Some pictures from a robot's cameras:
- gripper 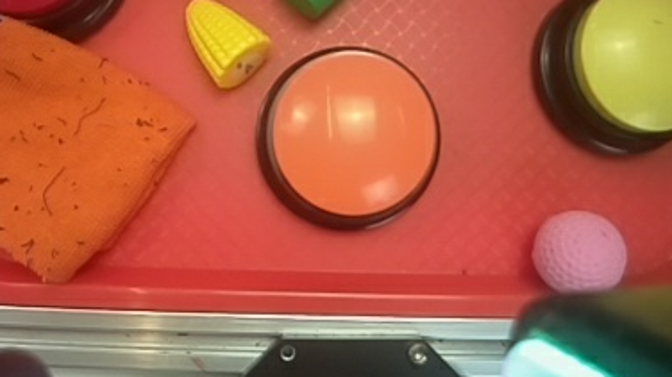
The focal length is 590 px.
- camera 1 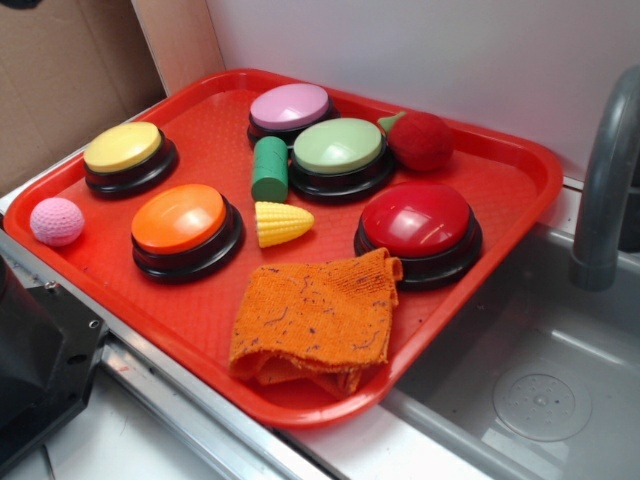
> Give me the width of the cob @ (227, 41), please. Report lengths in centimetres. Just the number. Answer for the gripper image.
2.8
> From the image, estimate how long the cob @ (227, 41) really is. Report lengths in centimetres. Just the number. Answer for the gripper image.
4.3
